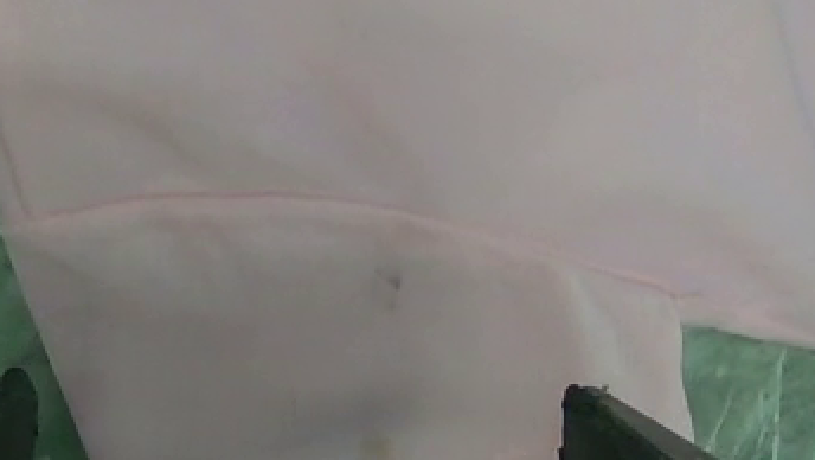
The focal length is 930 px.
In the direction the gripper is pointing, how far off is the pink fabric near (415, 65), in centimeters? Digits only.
10.7

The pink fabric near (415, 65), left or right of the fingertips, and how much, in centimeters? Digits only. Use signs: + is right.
2.5

